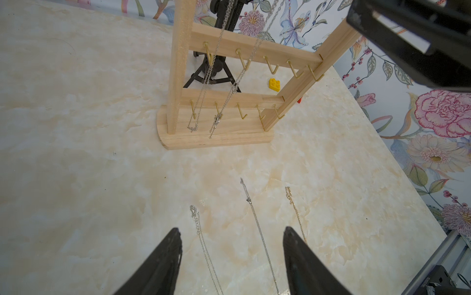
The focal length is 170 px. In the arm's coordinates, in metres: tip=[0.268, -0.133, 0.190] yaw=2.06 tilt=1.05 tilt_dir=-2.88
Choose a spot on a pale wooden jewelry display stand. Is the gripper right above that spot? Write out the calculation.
Pale wooden jewelry display stand: at (238, 130)
Spot straight below the gripper: (188, 244)
Error right in the image: about 0.075 m
Error up in the image: about 0.197 m
Image right, in the arm's axes = (cos(yaw), sin(yaw)) = (cos(2.06), sin(2.06)) = (-0.470, 0.883)
Image up, in the arm's axes = (-sin(yaw), cos(yaw)) = (-0.883, -0.470)
Move = error right * image right + error up * image up = 0.075 * (-0.470, 0.883) + 0.197 * (-0.883, -0.470) = (-0.209, -0.026) m
Goal = tip + move = (0.268, -0.133) + (-0.209, -0.026) = (0.059, -0.159) m
Distance to move = sqrt((-0.209)^2 + (-0.026)^2) = 0.211 m
Lined up (within 0.02 m)? 0.211 >= 0.02, so no
